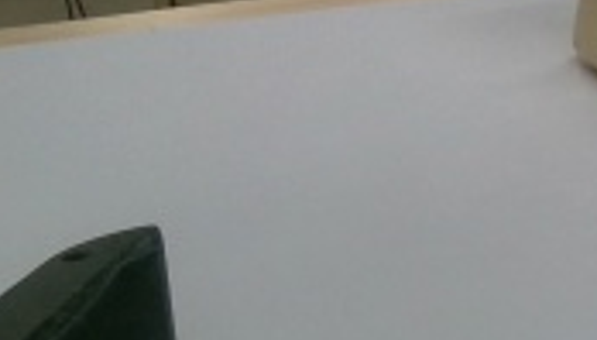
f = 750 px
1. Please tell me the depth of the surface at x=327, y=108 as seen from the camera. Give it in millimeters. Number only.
367
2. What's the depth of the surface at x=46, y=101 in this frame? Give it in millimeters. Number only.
379
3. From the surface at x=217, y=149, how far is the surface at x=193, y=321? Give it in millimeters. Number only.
109
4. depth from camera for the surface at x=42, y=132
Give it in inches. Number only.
13.9
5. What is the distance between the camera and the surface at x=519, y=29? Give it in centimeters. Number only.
45.7
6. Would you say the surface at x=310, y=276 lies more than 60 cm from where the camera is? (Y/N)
N
